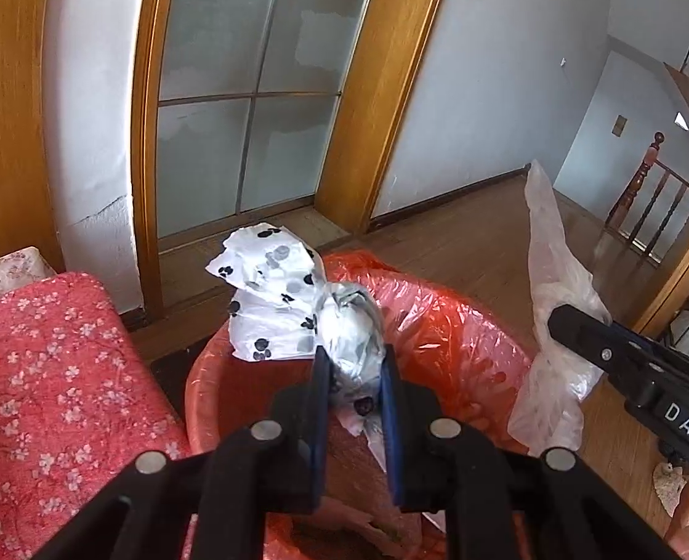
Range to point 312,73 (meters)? Approx. 1.301 metres
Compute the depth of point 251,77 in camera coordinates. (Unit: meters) Approx. 1.131 metres
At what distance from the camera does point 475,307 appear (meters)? Approx. 0.337 metres
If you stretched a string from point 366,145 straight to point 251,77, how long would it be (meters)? Approx. 0.547 metres
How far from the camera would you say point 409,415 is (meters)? Approx. 0.086 metres
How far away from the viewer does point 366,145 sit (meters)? Approx. 1.469 metres
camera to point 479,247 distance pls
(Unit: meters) Approx. 1.934 metres
